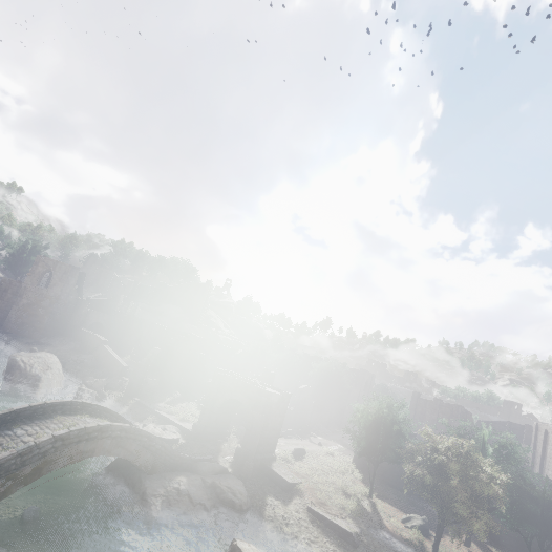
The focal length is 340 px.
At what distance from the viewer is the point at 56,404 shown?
18.6 meters

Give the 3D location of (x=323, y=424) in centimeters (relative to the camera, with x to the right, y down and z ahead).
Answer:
(902, 2838, 6253)

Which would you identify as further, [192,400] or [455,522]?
[192,400]

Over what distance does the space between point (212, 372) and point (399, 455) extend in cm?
3629

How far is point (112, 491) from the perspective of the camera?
1925cm

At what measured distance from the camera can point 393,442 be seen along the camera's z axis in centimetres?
2897

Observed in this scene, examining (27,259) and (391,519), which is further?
(27,259)

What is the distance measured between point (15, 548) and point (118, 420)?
8.49m

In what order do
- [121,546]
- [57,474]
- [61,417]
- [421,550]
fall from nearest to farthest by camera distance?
1. [121,546]
2. [61,417]
3. [57,474]
4. [421,550]

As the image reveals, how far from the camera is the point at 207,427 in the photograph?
101 ft

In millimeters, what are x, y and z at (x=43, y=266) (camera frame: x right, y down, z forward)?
(-33762, -1220, 48717)

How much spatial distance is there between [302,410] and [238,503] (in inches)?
1292

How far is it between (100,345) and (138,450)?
2872 cm

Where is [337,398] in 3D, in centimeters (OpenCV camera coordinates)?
(1229, 2483, 6650)

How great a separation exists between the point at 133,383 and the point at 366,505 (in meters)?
26.1

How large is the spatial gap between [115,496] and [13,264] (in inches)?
2904

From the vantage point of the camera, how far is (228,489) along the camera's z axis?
72.4 ft

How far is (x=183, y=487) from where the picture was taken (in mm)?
20400

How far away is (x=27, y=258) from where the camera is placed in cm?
7631

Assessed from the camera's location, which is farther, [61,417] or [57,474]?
[57,474]

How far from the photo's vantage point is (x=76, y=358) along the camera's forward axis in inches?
1646

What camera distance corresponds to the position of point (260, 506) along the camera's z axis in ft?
74.5

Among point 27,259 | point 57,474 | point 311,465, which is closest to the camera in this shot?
point 57,474
